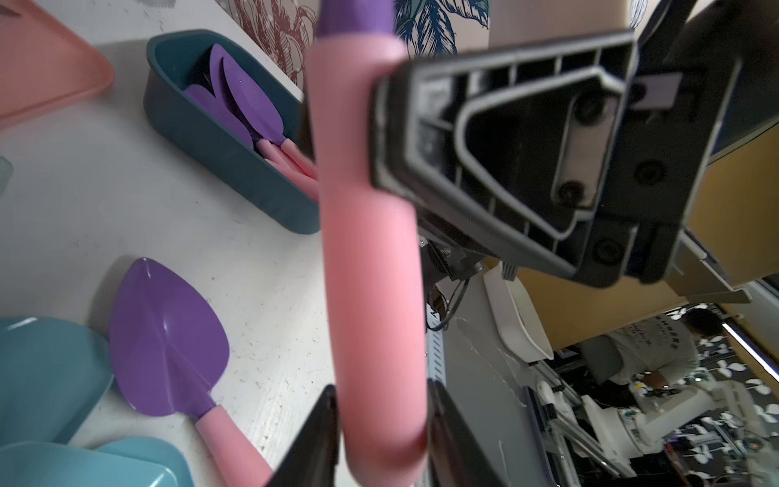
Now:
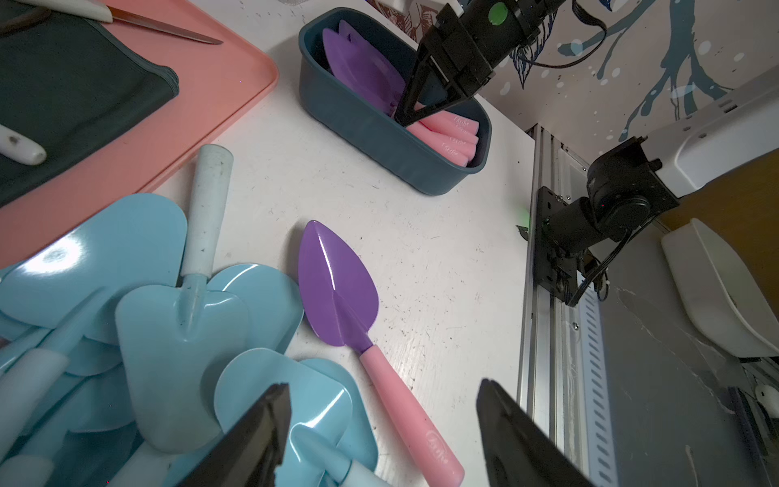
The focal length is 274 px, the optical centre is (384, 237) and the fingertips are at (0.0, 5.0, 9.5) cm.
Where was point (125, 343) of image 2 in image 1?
out of view
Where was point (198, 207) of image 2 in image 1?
out of view
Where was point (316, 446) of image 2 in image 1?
out of view
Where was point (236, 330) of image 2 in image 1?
out of view
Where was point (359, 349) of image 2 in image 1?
[196, 413]
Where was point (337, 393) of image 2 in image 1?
[154, 479]
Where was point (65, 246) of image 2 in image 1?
out of view
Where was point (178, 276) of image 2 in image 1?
out of view
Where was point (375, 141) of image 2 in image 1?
[239, 174]
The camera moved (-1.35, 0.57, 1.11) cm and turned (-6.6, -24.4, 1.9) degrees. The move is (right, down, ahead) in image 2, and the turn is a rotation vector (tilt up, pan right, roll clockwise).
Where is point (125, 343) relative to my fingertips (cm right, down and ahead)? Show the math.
Same point in image 1: out of view, so can't triangulate
Estimated depth ≈ 14.7 cm
Right of the camera ≈ -14.0 cm
Down from the camera ≈ 5.4 cm
Offset = (right, down, depth) - fingertips = (-14.0, 5.4, 14.7) - (0.0, 5.0, 9.5) = (-14.0, 0.4, 5.2) cm
Between the fingers? no
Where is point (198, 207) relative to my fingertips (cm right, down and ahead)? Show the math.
Same point in image 1: out of view, so can't triangulate
Estimated depth ≈ 19.9 cm
Right of the camera ≈ -13.5 cm
Down from the camera ≈ -2.0 cm
Offset = (right, down, depth) - fingertips = (-13.5, -2.0, 19.9) - (0.0, 5.0, 9.5) = (-13.5, -7.0, 10.4) cm
Between the fingers? no
